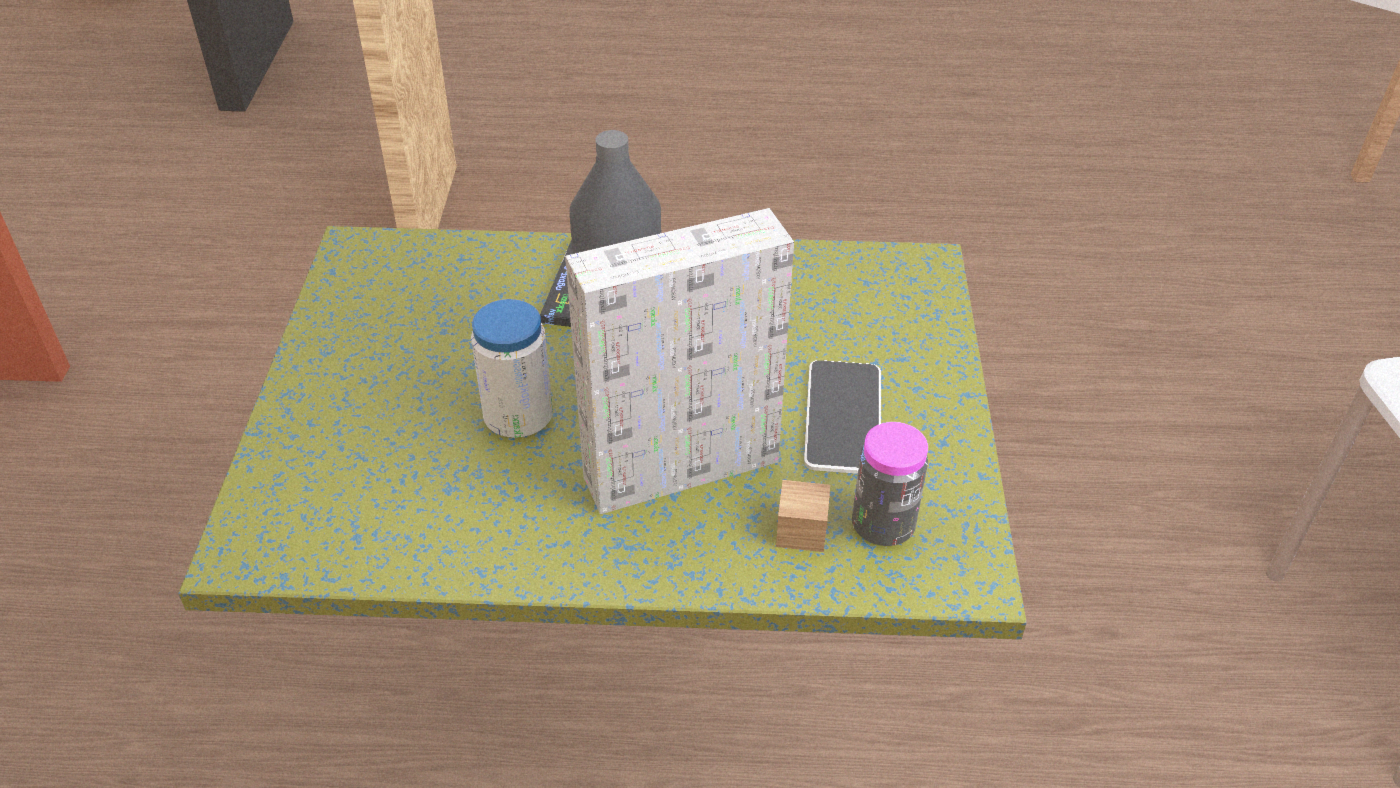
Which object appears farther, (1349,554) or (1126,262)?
(1126,262)

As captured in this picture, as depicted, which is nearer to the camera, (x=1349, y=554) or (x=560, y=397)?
(x=560, y=397)

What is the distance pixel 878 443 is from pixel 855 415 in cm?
18.0

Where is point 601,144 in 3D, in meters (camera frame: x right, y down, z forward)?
(-0.090, -0.228, 1.181)

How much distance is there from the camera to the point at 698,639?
2041 mm

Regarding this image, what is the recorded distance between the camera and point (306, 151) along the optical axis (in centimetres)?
301.3

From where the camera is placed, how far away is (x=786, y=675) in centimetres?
199.4

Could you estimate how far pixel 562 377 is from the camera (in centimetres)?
141.1

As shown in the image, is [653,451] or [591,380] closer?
[591,380]

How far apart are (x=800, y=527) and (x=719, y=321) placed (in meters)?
0.215

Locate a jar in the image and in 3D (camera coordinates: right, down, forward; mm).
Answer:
(512,368), at (-184, -25, 1270)

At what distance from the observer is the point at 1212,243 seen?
2.786 m

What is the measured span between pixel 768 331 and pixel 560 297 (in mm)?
378

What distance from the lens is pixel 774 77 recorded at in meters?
3.266

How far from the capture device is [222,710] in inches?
76.49

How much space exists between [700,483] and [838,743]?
0.774m

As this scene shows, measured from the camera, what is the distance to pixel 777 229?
1.137 metres

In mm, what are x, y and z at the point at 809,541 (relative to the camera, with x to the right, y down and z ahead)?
(104, 140, 1231)
